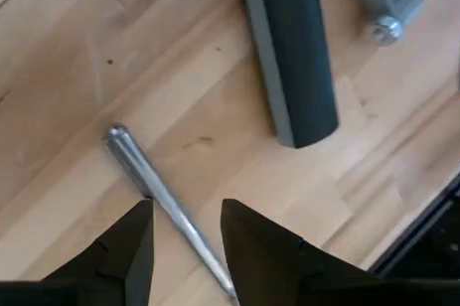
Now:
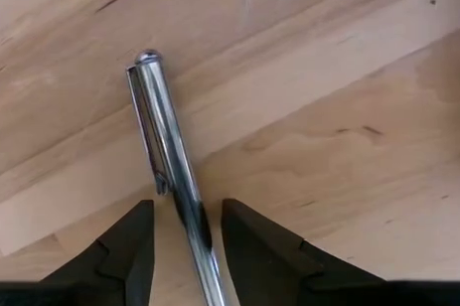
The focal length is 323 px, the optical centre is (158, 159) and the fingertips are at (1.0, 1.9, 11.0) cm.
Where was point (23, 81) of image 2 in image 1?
out of view
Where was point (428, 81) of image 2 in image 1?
[231, 97]
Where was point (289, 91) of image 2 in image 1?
[148, 130]
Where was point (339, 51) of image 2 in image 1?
[171, 94]
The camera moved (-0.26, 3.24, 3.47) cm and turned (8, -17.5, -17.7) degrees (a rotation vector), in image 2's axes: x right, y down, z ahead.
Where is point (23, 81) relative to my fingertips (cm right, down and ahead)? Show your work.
In image 1: out of view, so can't triangulate
Estimated depth ≈ 9.8 cm
Right of the camera = (x − centre x) × depth / focal length = (23 − 158) × 9.8 / 323 = -4.1 cm
Down from the camera = (y − centre y) × depth / focal length = (81 − 159) × 9.8 / 323 = -2.4 cm
Offset = (right, down, depth) − fingertips = (-4.1, -2.4, 9.8) − (1.0, 1.9, 11.0) = (-5.1, -4.3, -1.2) cm
Between the fingers? no
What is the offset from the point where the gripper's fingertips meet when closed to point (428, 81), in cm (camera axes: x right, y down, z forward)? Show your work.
In image 1: (231, 97)
Lens distortion: small
Corrected for the turn = (231, 97) rotated by (-8, 17.5, 17.7) degrees = (354, 182)
Shift in y = 182 − 81 = 101 px
Pixels from centre = 182 − 159 = 23 px
Depth = (focal length × move down − pixels from centre × move ahead) / shift = (323 × 3.24 − 23 × 3.47) / 101 = (1046.52 − 79.81) / 101 = 966.71 / 101 = 9.6 cm
Right of the camera ≈ 8.2 cm
Down from the camera ≈ -2.3 cm
Offset = (right, down, depth) − fingertips = (8.2, -2.3, 9.6) − (1.0, 1.9, 11.0) = (7.2, -4.2, -1.4) cm
Between the fingers? no
